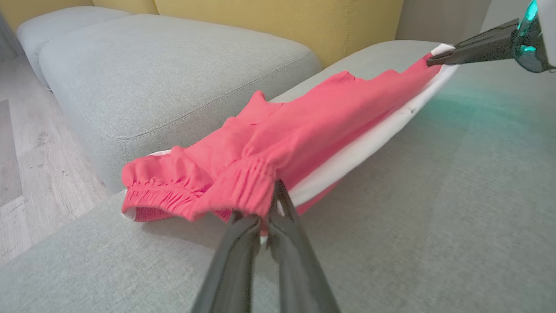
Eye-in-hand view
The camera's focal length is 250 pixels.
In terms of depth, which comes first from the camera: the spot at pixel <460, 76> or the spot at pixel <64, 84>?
the spot at pixel <460, 76>
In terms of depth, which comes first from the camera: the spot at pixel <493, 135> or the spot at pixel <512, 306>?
the spot at pixel <512, 306>
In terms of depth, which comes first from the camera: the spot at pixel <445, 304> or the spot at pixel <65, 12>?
the spot at pixel <445, 304>
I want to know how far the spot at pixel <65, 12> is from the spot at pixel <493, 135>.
230.4 centimeters
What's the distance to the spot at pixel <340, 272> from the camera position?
16.1 centimeters
